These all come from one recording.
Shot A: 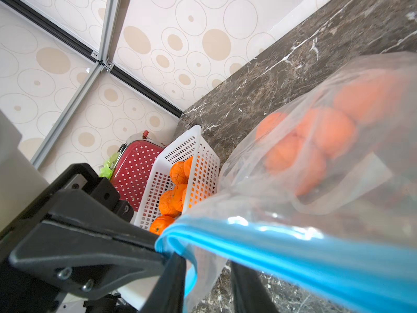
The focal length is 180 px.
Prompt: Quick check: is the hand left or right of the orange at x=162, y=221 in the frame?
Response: Right

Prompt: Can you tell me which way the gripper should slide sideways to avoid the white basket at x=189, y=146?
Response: Right

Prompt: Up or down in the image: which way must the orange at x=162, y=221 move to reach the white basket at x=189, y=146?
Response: Up

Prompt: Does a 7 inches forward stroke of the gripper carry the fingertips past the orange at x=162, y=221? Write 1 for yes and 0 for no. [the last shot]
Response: 0

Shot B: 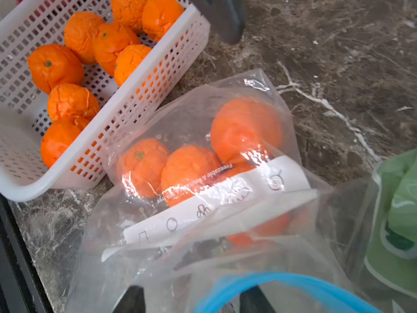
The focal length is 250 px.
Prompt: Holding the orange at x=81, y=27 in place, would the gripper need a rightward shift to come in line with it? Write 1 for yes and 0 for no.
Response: 0

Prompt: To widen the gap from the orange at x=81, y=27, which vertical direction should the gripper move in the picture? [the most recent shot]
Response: Down

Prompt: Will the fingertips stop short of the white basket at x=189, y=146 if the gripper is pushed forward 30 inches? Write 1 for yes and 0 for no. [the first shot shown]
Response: 0

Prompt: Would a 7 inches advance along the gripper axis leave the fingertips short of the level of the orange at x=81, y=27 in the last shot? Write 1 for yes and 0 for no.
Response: 1

